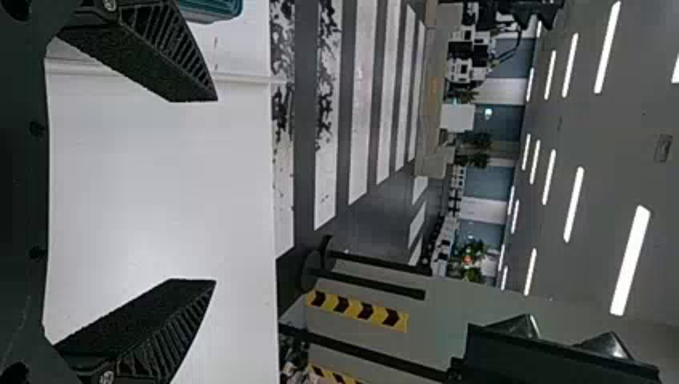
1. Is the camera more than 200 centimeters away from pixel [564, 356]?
no
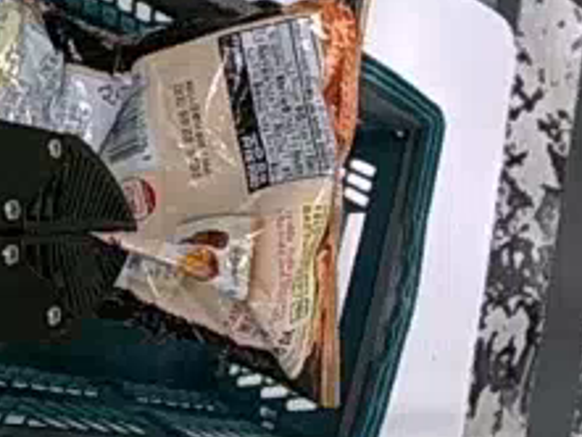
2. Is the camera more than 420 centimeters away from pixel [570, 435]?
no
